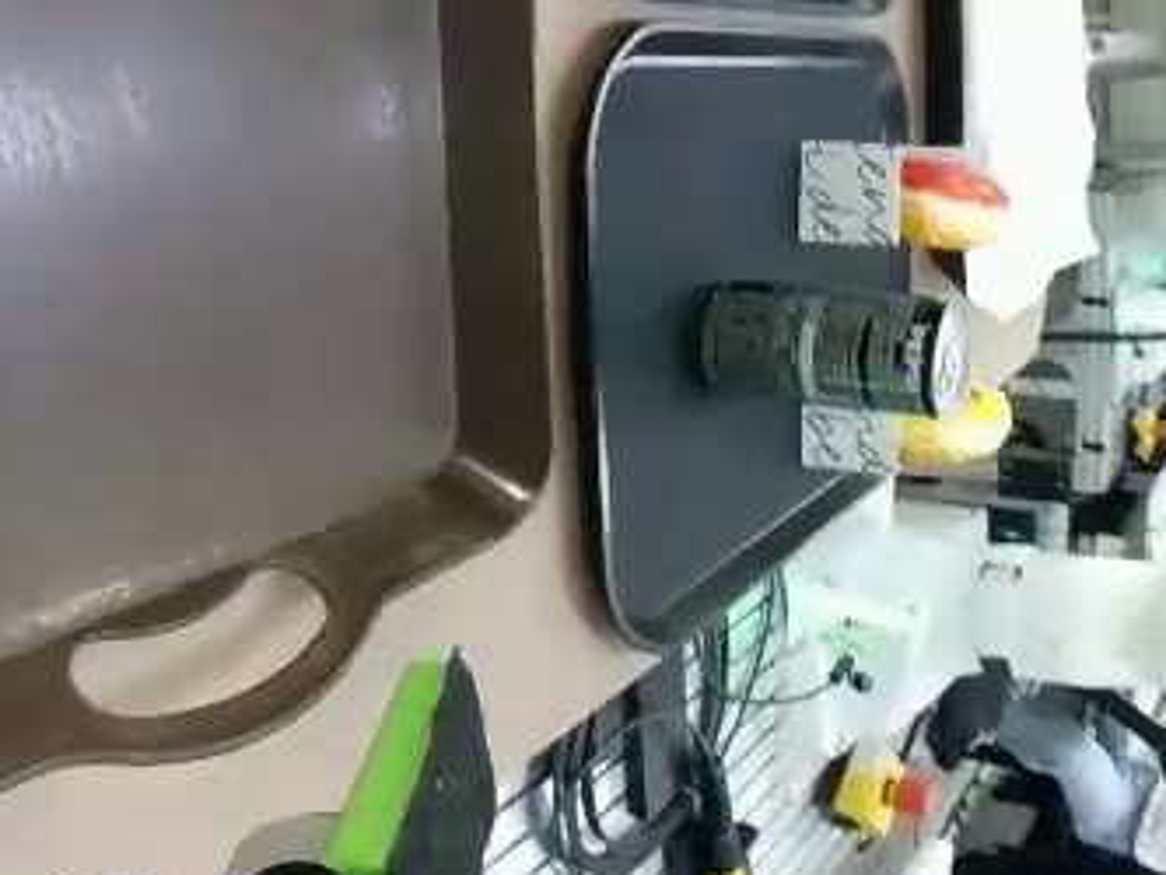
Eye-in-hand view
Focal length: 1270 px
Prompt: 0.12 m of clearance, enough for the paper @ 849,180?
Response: yes

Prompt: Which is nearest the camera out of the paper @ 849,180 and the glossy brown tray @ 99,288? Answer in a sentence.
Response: Of the paper @ 849,180 and the glossy brown tray @ 99,288, the one in front from the camera's view is the glossy brown tray.

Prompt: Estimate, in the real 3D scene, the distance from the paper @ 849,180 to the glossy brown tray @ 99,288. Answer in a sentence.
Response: Between the paper @ 849,180 and the glossy brown tray @ 99,288, the distance is 0.412 m.

